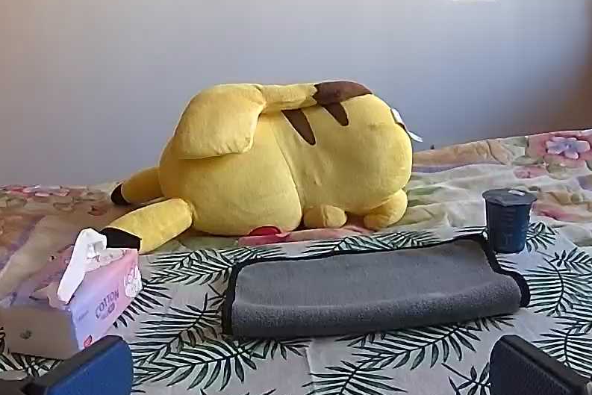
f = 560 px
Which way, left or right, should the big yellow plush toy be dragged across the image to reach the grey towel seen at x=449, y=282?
right

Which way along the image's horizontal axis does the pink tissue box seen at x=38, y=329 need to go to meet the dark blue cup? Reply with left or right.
right

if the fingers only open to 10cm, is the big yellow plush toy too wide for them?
yes

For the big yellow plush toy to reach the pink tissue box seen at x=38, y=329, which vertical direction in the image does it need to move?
down

